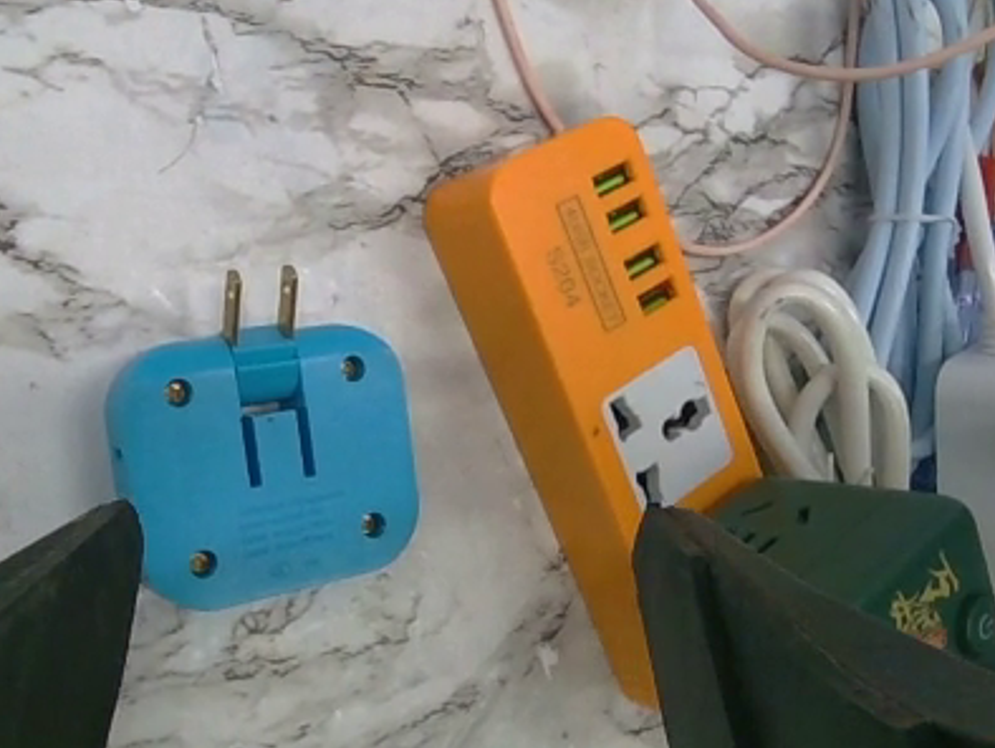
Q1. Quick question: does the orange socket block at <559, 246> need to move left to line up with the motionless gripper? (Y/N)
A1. Y

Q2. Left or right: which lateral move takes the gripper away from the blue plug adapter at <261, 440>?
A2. right

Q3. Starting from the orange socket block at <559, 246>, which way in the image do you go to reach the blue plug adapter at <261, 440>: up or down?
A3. down

